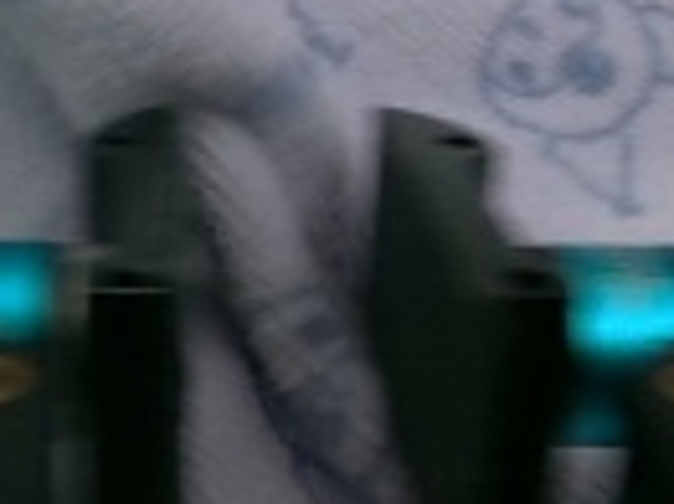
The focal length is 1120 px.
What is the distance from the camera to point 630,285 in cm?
8.5

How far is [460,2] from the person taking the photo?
0.413 feet

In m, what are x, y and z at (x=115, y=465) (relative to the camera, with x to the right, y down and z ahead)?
(-0.016, 0.015, 0.080)

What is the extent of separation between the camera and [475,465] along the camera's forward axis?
81mm

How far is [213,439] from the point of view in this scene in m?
0.09

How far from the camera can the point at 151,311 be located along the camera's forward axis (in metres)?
0.08

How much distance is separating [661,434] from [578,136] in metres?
0.05

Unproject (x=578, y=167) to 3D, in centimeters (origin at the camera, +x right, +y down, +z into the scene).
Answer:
(2.4, -0.9, 11.7)

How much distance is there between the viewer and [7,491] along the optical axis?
0.204ft

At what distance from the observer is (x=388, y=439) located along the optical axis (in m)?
0.10

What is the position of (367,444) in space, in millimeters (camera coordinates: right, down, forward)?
(2, 16, 95)

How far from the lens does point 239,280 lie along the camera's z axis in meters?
0.10

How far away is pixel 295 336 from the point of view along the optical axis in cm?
9.7
